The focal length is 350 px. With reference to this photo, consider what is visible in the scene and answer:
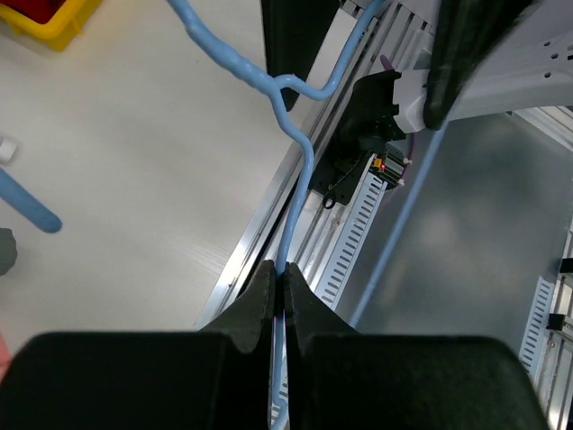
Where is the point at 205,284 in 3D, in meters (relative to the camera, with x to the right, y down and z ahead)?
(-0.110, 0.094, 0.477)

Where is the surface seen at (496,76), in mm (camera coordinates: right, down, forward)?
(214, -141, 353)

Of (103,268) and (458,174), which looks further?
(458,174)

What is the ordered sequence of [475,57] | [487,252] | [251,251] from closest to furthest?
[475,57] < [251,251] < [487,252]

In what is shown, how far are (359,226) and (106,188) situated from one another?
36.6 centimetres

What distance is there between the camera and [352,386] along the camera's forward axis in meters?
0.03

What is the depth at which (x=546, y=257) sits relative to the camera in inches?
25.31

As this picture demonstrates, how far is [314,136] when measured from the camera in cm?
55.3

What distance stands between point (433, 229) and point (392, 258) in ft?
0.31

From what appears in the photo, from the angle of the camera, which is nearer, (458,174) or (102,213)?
(102,213)

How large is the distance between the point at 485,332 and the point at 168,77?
64.8 cm

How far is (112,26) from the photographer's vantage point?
50.5 centimetres

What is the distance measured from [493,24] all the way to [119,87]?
49.3 cm

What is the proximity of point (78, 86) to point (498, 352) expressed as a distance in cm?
57.2

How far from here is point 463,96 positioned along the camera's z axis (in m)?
0.38

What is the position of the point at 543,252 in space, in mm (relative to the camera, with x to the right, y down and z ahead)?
(478, 70, 643)

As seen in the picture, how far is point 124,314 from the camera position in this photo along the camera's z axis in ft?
1.46

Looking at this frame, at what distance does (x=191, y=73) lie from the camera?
524 millimetres

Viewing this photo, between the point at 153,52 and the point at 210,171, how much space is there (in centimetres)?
19.6

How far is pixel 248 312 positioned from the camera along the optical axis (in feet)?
0.28

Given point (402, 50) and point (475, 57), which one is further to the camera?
point (402, 50)

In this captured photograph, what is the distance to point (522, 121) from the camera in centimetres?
68.4

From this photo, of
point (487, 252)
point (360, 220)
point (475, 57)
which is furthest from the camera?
point (487, 252)
